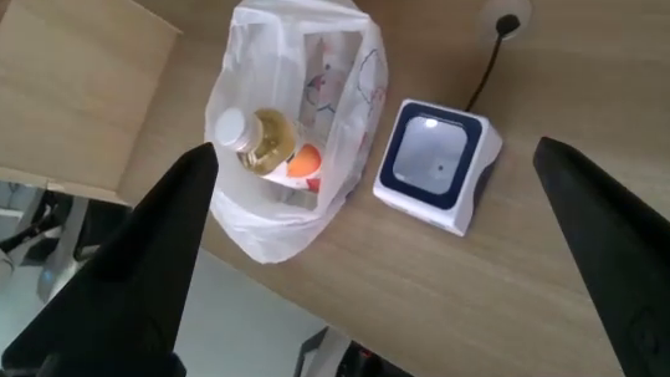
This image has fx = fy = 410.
Q: Which is closer to where the photo was taken from, the surface at <61, 268> or the surface at <76, 136>?
A: The surface at <76, 136>.
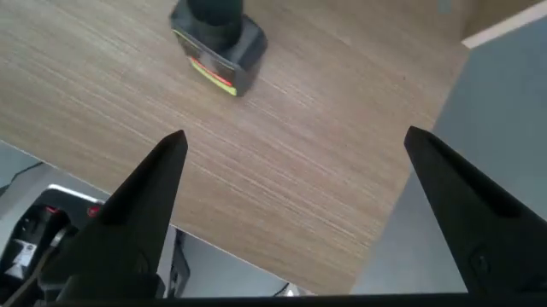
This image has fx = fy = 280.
Q: Which is closer to where the photo was taken from, the surface at <335, 217> or the surface at <477, 123>?
A: The surface at <335, 217>.
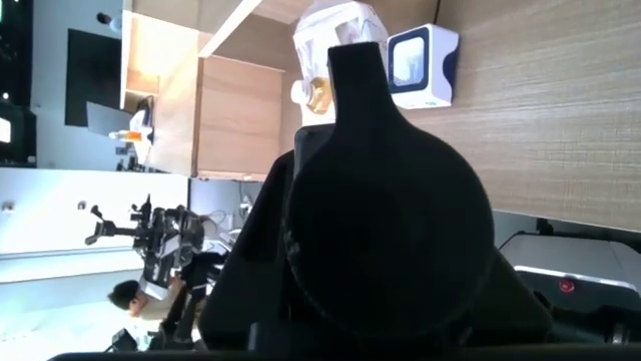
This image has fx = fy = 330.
Q: Which is closer to where the photo was taken from, the surface at <142, 243> or the surface at <174, 110>?
A: The surface at <174, 110>.
